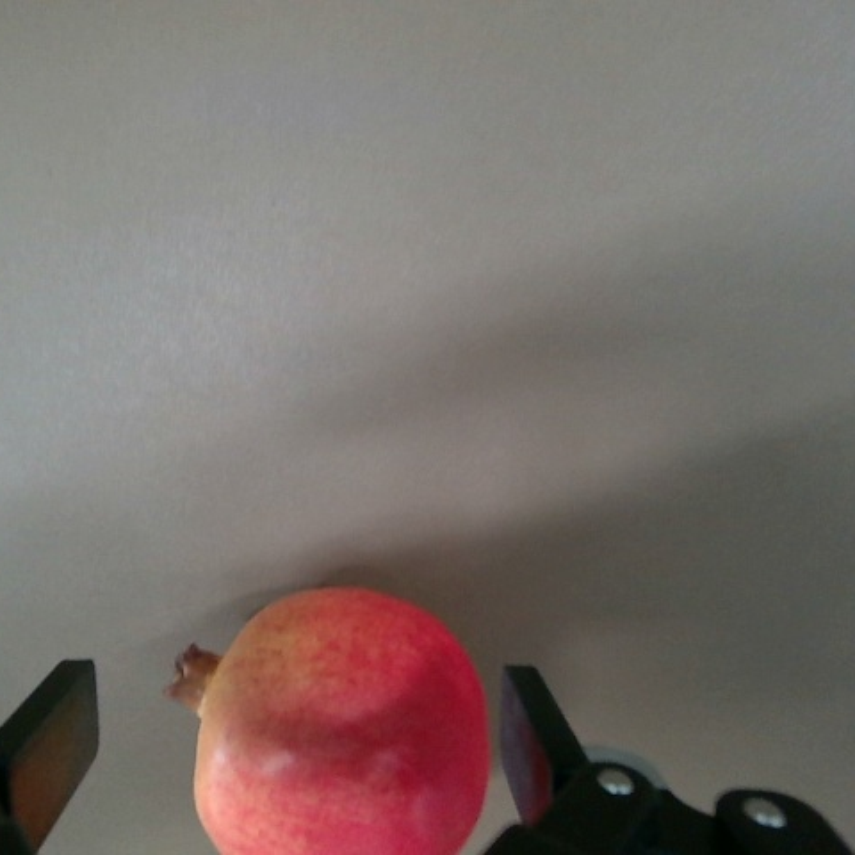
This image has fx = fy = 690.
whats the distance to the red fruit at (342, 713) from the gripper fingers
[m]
0.014 m
